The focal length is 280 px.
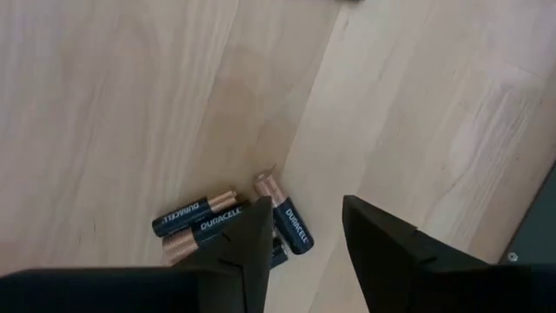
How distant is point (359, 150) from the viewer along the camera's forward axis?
0.510 ft

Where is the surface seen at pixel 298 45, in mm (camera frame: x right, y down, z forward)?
(9, -55, 138)

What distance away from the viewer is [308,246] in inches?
6.12

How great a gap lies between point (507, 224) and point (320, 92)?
158mm

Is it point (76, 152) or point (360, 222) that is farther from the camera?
point (76, 152)

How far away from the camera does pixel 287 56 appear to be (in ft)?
0.452

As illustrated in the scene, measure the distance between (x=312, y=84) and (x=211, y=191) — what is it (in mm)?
75

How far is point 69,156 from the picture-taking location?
0.131 m

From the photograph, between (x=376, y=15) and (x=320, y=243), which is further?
(x=320, y=243)

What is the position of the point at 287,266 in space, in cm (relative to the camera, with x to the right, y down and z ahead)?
(0.4, 6.3, 16.4)

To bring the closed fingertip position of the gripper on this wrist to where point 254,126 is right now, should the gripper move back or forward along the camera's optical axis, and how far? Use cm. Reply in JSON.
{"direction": "forward", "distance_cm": 3.3}

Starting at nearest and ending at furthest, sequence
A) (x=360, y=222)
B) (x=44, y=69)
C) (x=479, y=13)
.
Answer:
(x=360, y=222) < (x=44, y=69) < (x=479, y=13)

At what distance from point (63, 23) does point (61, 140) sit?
5.1 cm

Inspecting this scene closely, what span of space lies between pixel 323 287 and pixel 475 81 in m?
0.149

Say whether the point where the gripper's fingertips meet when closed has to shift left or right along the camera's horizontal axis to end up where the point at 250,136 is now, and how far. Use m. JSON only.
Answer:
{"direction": "left", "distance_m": 0.025}

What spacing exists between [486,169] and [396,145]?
0.065m

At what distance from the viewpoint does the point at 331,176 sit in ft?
0.511

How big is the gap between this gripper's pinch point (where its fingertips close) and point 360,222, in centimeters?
2.7

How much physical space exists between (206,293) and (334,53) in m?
0.129

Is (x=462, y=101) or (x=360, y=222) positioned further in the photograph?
(x=462, y=101)

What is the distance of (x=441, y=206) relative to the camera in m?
0.173

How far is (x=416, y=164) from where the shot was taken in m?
0.164

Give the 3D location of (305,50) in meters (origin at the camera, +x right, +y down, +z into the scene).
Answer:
(0.013, -0.053, 0.139)

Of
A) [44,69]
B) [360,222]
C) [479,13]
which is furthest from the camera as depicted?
[479,13]

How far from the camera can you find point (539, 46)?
160mm

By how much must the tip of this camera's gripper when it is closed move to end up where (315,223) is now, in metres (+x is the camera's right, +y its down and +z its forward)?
(0.010, 0.019, 0.052)

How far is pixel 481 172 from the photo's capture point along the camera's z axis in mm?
173
